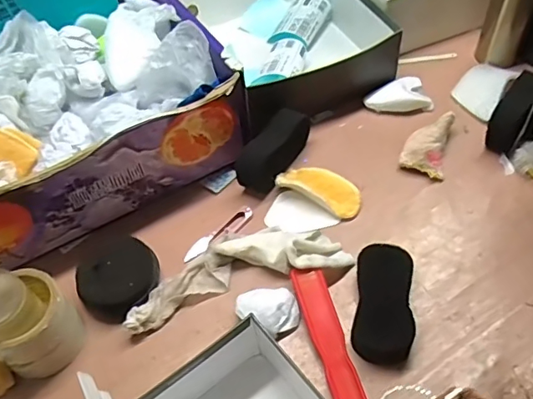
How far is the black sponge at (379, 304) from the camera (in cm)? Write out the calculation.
Edge pixels: (383, 243), (383, 365)
Real size ≈ 13.3 cm
Size in the image = 365 - 243 = 122 px
Focal length ≈ 510 px
Distance = focal length × real size / size in the image = 510 × 13.3 / 122 = 55.6 cm
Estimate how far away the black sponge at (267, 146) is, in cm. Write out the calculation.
Edge pixels: (301, 112), (243, 187)
Real size ≈ 12.4 cm
Size in the image = √((301 - 243)² + (187 - 112)²) = 95 px
Distance = focal length × real size / size in the image = 510 × 12.4 / 95 = 66.6 cm
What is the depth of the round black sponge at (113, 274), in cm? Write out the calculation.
Edge pixels: (86, 307), (152, 249)
Real size ≈ 10.3 cm
Size in the image = √((152 - 86)² + (307 - 249)²) = 88 px
Distance = focal length × real size / size in the image = 510 × 10.3 / 88 = 59.7 cm
